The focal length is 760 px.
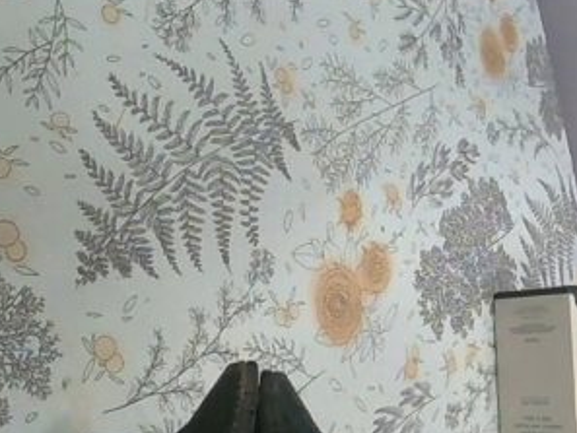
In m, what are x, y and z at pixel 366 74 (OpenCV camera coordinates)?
(0.046, -0.083, 0.465)

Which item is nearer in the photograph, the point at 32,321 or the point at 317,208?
the point at 32,321

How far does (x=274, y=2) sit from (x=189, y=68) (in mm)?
79

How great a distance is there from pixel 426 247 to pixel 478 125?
0.412ft

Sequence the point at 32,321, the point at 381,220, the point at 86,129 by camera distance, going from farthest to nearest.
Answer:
the point at 381,220 > the point at 86,129 > the point at 32,321

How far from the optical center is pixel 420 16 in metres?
0.524

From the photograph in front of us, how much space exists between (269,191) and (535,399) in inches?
10.25

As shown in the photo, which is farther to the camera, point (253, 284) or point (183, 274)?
point (253, 284)

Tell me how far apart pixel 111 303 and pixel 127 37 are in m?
0.114

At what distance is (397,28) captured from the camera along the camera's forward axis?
19.61 inches

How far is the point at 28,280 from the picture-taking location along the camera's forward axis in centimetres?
27.7

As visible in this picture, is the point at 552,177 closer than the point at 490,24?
No

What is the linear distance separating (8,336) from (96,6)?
0.141 metres

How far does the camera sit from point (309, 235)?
0.403 meters

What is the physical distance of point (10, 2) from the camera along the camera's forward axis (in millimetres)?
291

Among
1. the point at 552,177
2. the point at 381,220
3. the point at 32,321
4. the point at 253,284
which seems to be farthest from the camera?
the point at 552,177

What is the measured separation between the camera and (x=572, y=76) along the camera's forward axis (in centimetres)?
72.2

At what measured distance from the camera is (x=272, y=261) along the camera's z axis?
1.243 feet

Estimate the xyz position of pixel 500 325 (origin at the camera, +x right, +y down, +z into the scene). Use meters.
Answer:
(0.151, 0.078, 0.542)

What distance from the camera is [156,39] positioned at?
34.3cm

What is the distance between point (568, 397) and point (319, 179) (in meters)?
0.234

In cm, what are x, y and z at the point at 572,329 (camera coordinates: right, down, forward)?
(19.0, 7.6, 51.1)

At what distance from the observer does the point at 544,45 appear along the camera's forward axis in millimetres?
680
